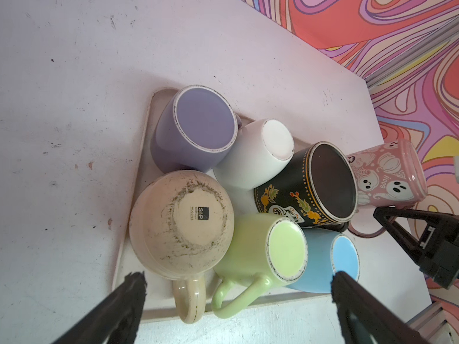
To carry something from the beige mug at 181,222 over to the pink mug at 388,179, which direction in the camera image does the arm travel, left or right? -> Right
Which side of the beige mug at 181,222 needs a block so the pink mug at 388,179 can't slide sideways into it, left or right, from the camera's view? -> Right
